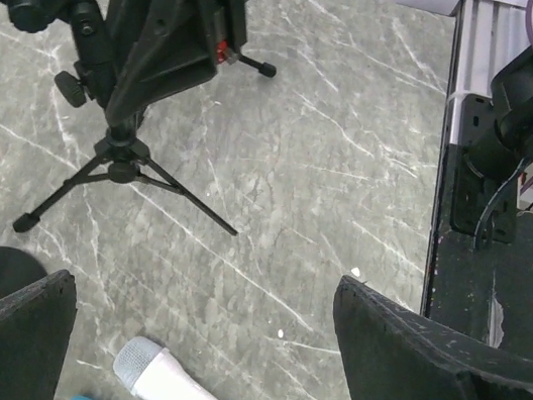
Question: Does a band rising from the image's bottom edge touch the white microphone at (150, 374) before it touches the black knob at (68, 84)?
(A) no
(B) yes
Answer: B

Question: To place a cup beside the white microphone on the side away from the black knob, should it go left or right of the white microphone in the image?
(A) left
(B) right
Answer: B

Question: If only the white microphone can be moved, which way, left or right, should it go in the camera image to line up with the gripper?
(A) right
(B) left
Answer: A

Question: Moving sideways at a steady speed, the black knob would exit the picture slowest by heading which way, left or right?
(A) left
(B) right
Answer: B

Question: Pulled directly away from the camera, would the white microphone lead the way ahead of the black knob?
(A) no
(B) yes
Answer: B

